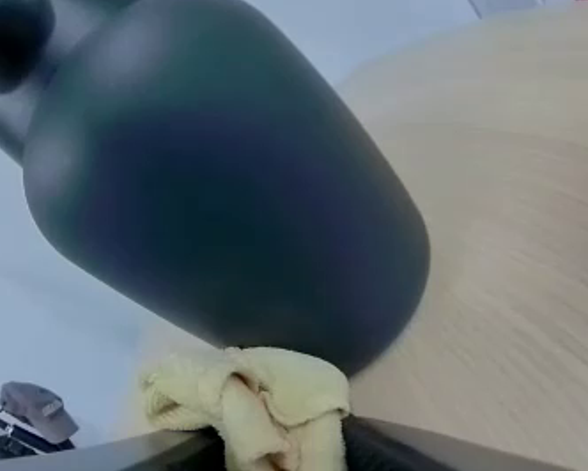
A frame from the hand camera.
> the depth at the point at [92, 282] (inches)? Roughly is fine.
That's 39 inches.
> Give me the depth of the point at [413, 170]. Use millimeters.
I'd estimate 237 millimeters.
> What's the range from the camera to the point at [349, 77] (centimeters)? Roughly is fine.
83 centimeters.
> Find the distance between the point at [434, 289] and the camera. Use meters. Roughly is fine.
It's 0.14 meters away.
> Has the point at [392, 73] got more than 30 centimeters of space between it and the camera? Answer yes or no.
Yes.
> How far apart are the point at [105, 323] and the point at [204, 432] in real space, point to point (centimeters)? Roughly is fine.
Looks like 133 centimeters.
